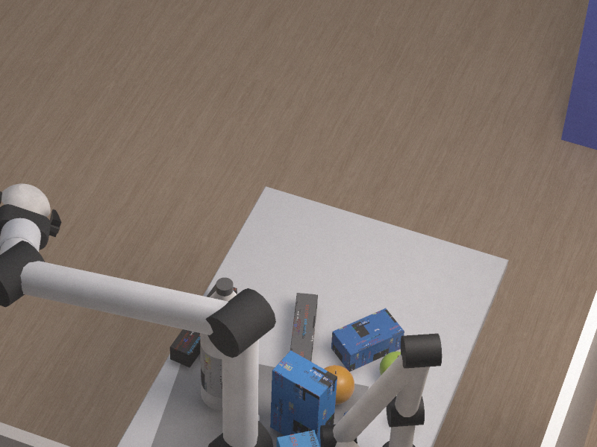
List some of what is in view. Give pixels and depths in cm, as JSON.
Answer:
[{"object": "bowl", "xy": [27, 198], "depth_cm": 306.2}]

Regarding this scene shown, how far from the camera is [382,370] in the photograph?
320.6 centimetres

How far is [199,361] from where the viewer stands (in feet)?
10.686

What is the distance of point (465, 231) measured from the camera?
436.3cm

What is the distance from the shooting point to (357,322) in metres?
3.267

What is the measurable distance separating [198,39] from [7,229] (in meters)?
2.000

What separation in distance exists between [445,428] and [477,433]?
0.249ft

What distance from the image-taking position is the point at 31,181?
443.4cm

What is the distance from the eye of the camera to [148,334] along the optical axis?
4.098 m

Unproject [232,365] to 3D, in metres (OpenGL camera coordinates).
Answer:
(-0.108, -0.232, -2.790)

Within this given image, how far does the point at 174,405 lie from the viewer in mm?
3184

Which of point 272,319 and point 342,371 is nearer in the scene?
point 272,319

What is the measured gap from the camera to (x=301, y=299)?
10.901 feet

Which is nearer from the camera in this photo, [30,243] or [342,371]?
[30,243]

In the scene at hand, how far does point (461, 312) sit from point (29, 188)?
0.883 m

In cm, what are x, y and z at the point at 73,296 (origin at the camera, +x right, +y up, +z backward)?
(-36.7, -11.9, -279.4)

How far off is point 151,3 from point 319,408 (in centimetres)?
219.3

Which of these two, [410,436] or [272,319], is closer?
[272,319]
